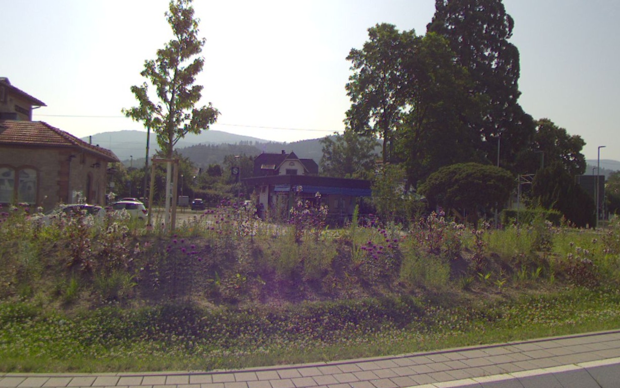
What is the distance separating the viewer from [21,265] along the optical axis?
667 centimetres

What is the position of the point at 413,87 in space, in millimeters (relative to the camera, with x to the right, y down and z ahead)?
(8629, -8522, 42355)

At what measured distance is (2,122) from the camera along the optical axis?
95.9ft

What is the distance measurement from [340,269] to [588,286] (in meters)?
3.91

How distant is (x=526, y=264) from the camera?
8898mm

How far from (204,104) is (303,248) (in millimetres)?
6429

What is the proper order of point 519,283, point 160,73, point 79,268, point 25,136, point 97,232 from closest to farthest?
point 79,268 < point 97,232 < point 519,283 < point 160,73 < point 25,136

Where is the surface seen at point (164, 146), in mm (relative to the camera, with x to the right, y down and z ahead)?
(-3730, -1169, 12482)

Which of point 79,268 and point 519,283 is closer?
point 79,268

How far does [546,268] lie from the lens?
27.9 feet

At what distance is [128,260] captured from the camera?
22.5ft

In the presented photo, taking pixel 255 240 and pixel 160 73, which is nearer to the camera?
pixel 255 240

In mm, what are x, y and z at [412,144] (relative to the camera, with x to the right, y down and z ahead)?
(9110, -4292, 45382)

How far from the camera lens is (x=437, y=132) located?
42700mm

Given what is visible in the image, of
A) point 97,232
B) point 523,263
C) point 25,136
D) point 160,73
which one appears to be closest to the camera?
point 97,232

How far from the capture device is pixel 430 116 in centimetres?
4515

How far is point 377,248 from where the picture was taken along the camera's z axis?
6.91 meters

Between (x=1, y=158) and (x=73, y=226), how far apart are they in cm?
2436

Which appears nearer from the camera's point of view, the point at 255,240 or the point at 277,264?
the point at 277,264

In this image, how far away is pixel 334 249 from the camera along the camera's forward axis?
305 inches

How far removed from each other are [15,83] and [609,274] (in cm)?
3944

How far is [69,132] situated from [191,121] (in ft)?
70.5

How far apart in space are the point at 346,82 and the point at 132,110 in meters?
34.0
